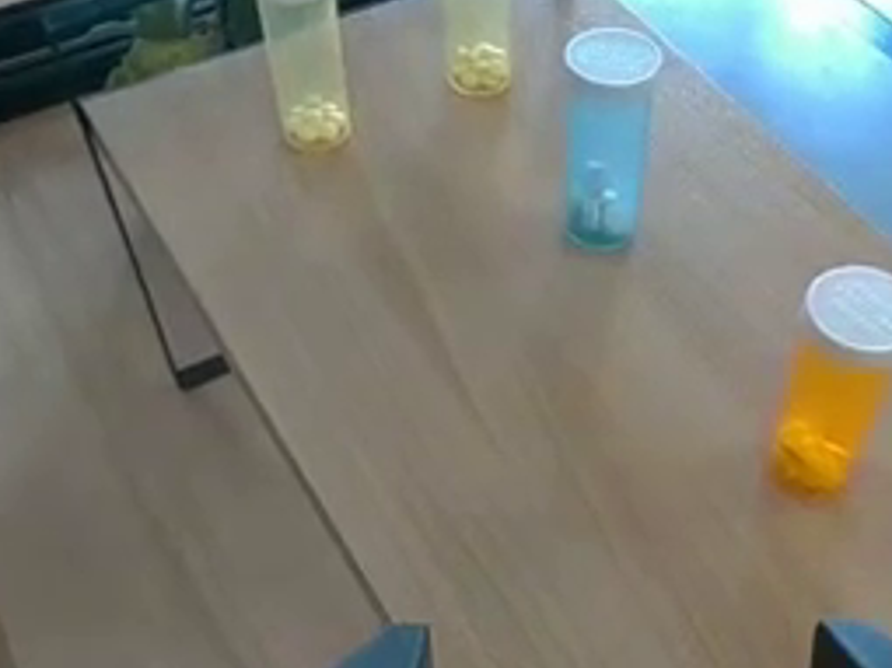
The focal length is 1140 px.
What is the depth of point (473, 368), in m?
0.321
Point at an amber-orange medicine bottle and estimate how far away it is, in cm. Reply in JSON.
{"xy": [865, 309], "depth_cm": 25.5}
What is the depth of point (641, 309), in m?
0.335
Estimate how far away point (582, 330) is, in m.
0.330
